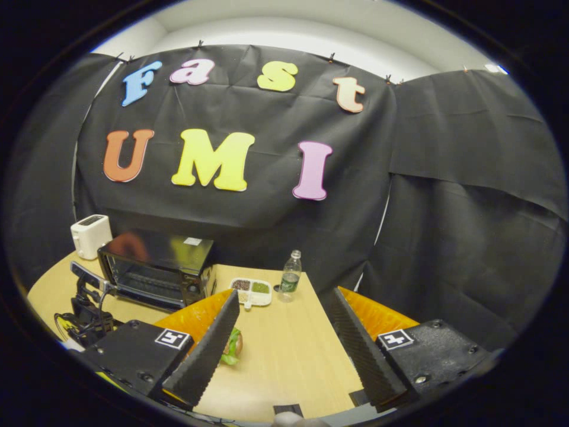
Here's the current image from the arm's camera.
Question: Depth to the point at (141, 179), please.
Answer: Roughly 705 mm

Question: Estimate the true distance between the point at (141, 251) and the point at (127, 172).
Answer: Roughly 581 mm

Question: What depth does the camera see the point at (141, 251) at?
Answer: Roughly 427 mm

Question: Can you tell how far the point at (343, 327) is from the camera?
Answer: Roughly 99 mm

